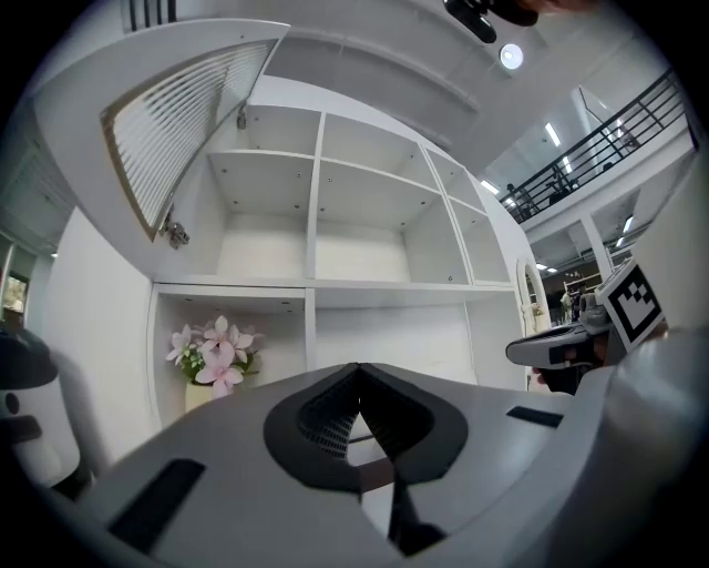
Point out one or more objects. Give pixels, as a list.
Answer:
- door [183,133]

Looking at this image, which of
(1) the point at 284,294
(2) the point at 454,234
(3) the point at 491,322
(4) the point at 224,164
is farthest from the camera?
(3) the point at 491,322

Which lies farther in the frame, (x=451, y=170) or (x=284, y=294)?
(x=451, y=170)

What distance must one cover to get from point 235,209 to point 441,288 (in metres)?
0.65

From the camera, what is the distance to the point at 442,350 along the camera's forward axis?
0.58m

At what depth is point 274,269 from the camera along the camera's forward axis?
476 millimetres

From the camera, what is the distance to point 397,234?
2.205ft

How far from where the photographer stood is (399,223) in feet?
2.04

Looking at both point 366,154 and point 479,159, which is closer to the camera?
point 366,154

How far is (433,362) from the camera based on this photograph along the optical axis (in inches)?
21.84

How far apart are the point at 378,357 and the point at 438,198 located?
1.810 feet

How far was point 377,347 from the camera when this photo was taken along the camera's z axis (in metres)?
0.51

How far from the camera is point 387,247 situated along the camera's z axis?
63.6 centimetres

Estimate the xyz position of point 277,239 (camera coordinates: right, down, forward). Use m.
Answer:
(-0.253, -0.141, 0.505)

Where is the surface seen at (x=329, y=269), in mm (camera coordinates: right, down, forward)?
(-85, -44, 536)

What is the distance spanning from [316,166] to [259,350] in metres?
0.48

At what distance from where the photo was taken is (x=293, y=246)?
0.51 meters

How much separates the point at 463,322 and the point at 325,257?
25.32 inches
